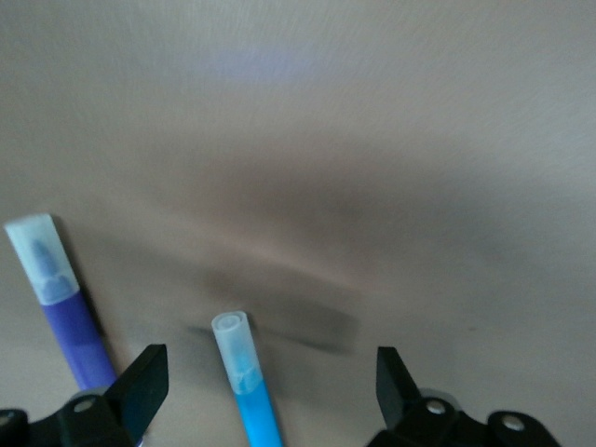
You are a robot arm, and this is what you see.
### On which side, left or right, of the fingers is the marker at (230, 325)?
left

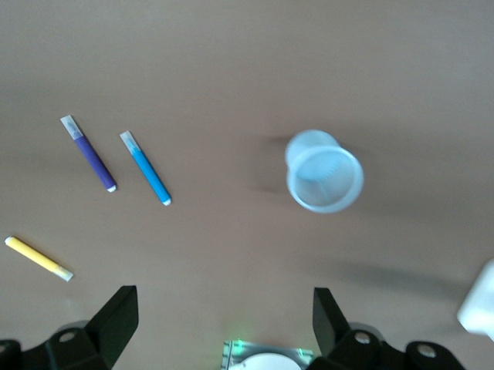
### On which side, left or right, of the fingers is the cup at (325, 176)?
right

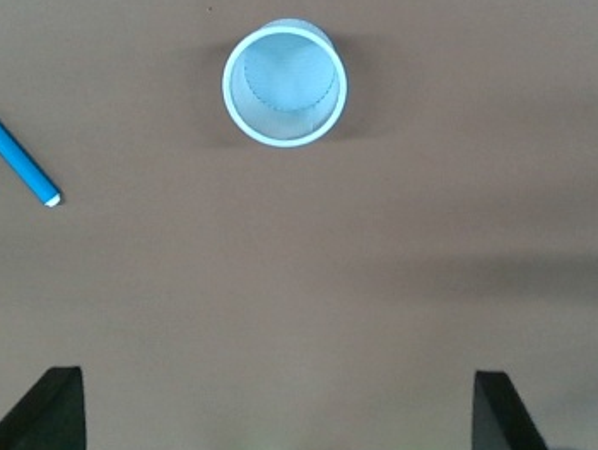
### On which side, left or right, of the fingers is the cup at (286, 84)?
left

